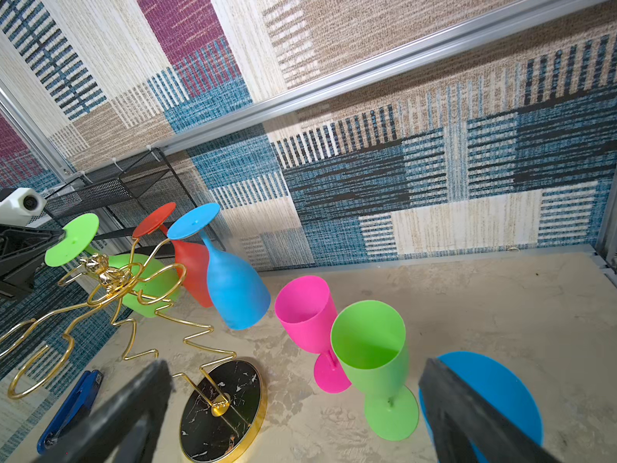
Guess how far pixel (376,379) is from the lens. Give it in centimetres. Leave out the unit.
26.9
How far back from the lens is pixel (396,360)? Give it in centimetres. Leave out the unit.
26.4
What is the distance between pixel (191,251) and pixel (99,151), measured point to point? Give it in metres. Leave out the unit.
0.478
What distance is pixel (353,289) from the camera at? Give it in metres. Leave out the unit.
0.580
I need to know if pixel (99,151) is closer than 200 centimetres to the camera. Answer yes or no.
Yes
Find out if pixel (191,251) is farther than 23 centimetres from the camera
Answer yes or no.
Yes
